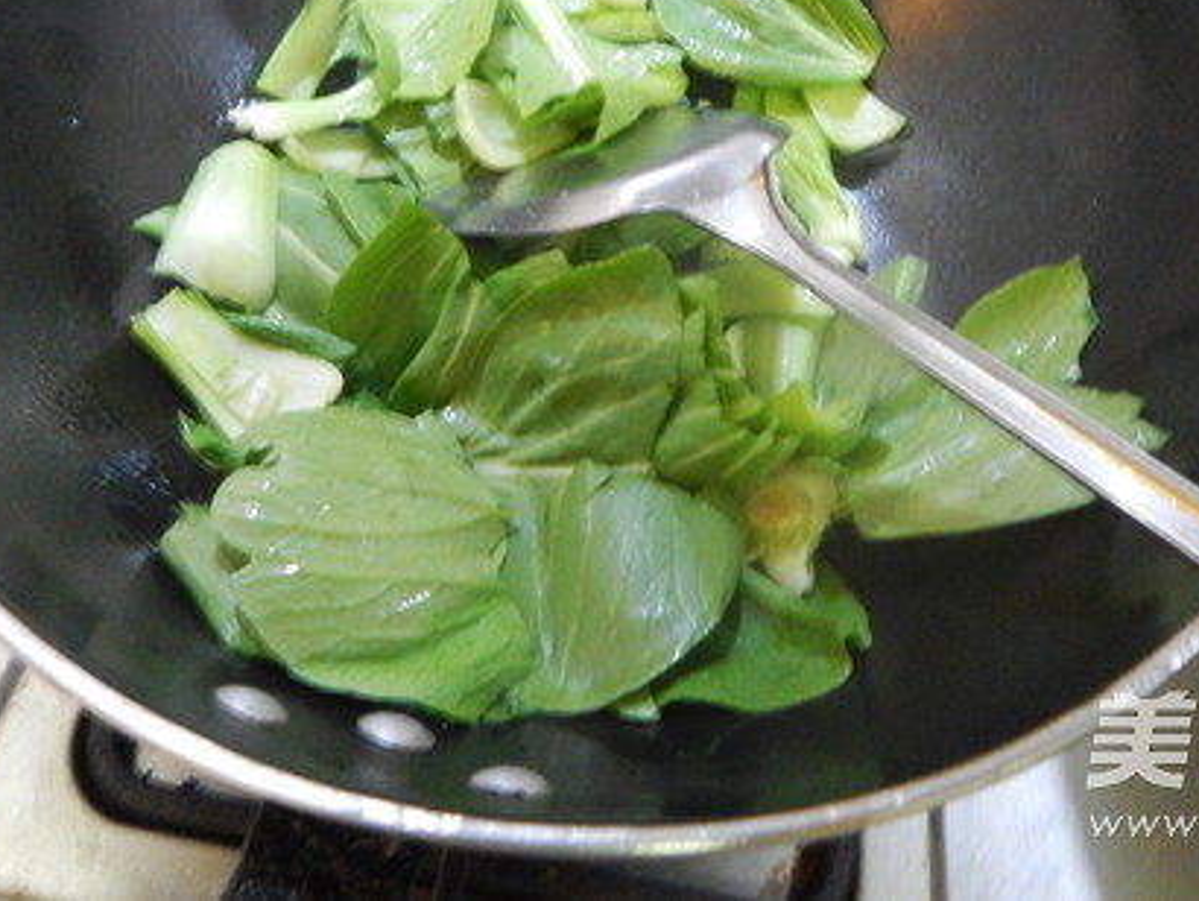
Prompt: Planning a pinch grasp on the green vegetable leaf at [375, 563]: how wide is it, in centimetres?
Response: 7.4 cm.

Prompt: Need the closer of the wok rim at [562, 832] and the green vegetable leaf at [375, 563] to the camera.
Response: The wok rim.

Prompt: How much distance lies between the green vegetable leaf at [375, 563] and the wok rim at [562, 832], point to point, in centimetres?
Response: 7.8 cm.

